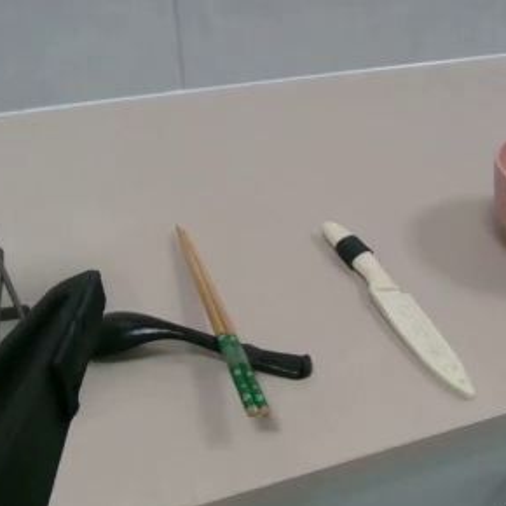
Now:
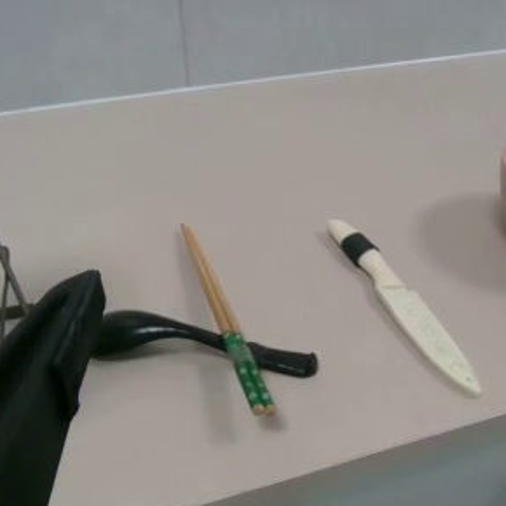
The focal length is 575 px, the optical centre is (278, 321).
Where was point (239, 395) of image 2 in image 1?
[234, 396]
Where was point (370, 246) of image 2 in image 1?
[365, 249]
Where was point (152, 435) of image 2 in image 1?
[147, 436]
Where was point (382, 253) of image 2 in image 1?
[377, 256]
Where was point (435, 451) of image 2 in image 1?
[429, 452]
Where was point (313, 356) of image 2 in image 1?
[307, 358]
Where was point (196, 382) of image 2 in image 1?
[190, 384]
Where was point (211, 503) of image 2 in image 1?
[206, 504]
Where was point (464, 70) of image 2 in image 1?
[459, 74]
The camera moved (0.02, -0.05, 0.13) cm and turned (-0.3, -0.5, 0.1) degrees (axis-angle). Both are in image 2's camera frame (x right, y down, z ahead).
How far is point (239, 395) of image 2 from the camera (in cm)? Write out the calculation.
Match in image 1: (234, 396)
Lens distortion: small
Corrected for the turn = (234, 396) rotated by (0.3, 0.5, -0.1) degrees = (239, 393)
Parallax in y = 393 - 395 = -2 px, too small to triangulate
Depth by eye ≈ 36.6 cm
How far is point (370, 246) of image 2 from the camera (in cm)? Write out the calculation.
Match in image 1: (365, 249)
Lens distortion: small
Corrected for the turn = (365, 249) rotated by (0.3, 0.5, -0.1) degrees = (370, 246)
Parallax in x = 370 - 370 = 0 px, too small to triangulate
Depth by eye ≈ 46.5 cm
